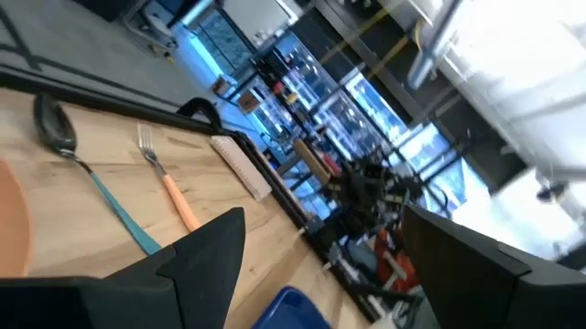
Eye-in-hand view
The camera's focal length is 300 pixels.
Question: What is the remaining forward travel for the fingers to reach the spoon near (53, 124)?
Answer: Roughly 196 millimetres.

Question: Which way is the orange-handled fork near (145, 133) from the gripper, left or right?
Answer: Left.

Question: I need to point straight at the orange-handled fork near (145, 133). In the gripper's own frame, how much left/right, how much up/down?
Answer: Left 251 millimetres; down 54 millimetres.

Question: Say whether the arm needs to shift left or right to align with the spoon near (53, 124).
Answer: Left.

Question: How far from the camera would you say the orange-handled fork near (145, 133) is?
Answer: Roughly 470 millimetres.

